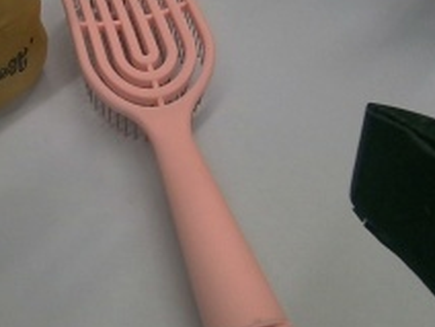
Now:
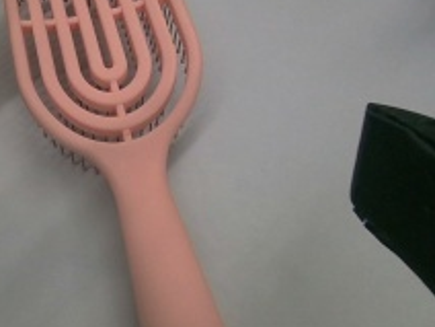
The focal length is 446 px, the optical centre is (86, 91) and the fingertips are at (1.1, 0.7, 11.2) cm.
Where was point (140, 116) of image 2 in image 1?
[170, 88]
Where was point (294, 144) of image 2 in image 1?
[290, 122]
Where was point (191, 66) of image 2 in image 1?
[207, 56]
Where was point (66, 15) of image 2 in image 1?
[112, 19]
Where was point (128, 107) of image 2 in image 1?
[160, 83]
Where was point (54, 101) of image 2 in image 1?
[106, 76]
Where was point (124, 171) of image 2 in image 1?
[160, 129]
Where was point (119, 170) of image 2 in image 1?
[156, 128]
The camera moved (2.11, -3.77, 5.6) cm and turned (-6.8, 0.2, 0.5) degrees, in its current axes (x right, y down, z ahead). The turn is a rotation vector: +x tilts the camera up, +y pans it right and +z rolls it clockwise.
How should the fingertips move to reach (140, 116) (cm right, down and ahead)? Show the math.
Same point in image 1: (170, 88)
Lens distortion: small
With the camera's turn undone = (170, 88) rotated by (6.8, -0.2, -0.5) degrees = (169, 34)
Shift in y = 34 - 116 = -82 px
Pixels from centre = 34 - 91 = -57 px
Depth = (focal length * move down - pixels from centre * move ahead) / shift = (446 * (-3.77) - (-57) * 5.6) / (-82) = (-1681.42 - (-319.2)) / (-82) = -1362.22 / (-82) = 16.6 cm
Right of the camera = (x - centre x) * depth / focal length = (140 - 86) * 16.6 / 446 = 2.0 cm
Down from the camera = (y - centre y) * depth / focal length = (116 - 91) * 16.6 / 446 = 0.9 cm
Offset = (right, down, depth) - fingertips = (2.0, 0.9, 16.6) - (1.1, 0.7, 11.2) = (0.9, 0.2, 5.4) cm
Would the fingertips close on that exact spot? no
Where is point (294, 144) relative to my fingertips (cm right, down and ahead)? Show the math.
Same point in image 1: (290, 122)
Lens distortion: small
With the camera's turn undone = (290, 122) rotated by (6.8, -0.2, -0.5) degrees = (288, 67)
Shift in y = 67 - 144 = -77 px
Pixels from centre = 67 - 91 = -24 px
Depth = (focal length * move down - pixels from centre * move ahead) / shift = (446 * (-3.77) - (-24) * 5.6) / (-77) = (-1681.42 - (-134.4)) / (-77) = -1547.02 / (-77) = 20.1 cm
Right of the camera = (x - centre x) * depth / focal length = (294 - 86) * 20.1 / 446 = 9.4 cm
Down from the camera = (y - centre y) * depth / focal length = (144 - 91) * 20.1 / 446 = 2.4 cm
Offset = (right, down, depth) - fingertips = (9.4, 2.4, 20.1) - (1.1, 0.7, 11.2) = (8.3, 1.7, 8.9) cm
Would the fingertips close on that exact spot? no
